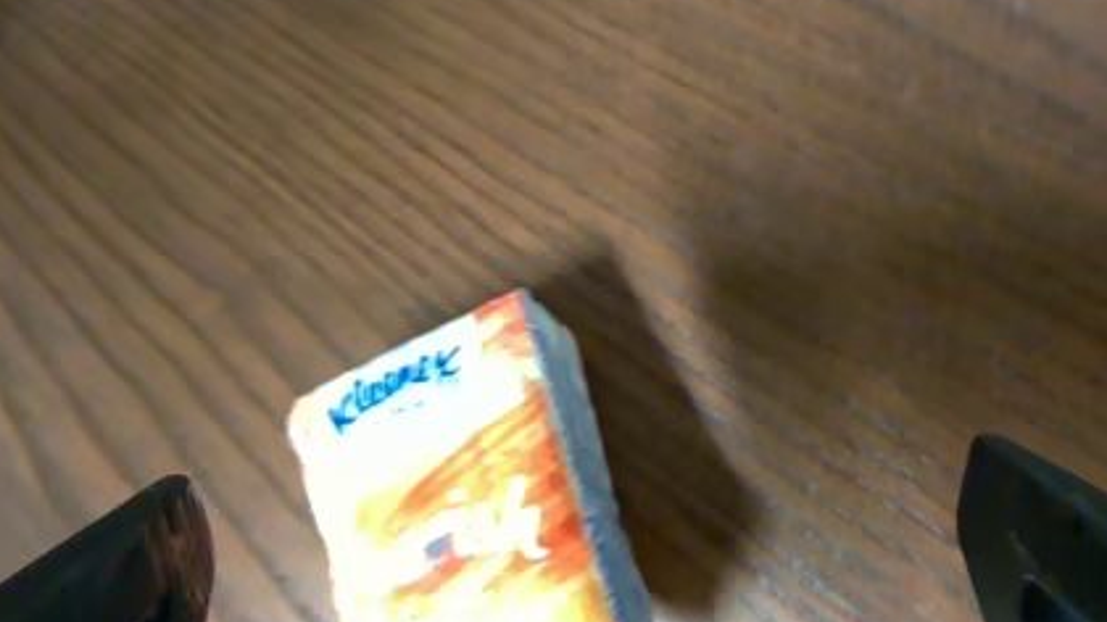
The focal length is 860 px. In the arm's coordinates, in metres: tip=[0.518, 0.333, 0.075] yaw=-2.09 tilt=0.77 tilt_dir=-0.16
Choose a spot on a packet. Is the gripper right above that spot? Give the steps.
Packet: pixel (488, 583)
Spot straight below the gripper: (687, 506)
Offset right in the picture: about -0.024 m
Offset up in the picture: about -0.010 m
Picture right, in the arm's axes = (cos(yaw), sin(yaw)) = (cos(-2.09), sin(-2.09)) = (-0.496, -0.868)
Picture up, in the arm's axes = (-sin(yaw), cos(yaw)) = (0.868, -0.496)
Move = offset right * picture right + offset up * picture up = -0.024 * (-0.496, -0.868) + (-0.010) * (0.868, -0.496) = (0.003, 0.026) m
Goal = tip + move = (0.518, 0.333) + (0.003, 0.026) = (0.521, 0.359) m
Distance to move = sqrt(0.003^2 + 0.026^2) = 0.026 m
Lined up (within 0.02 m)? 0.026 >= 0.02, so no
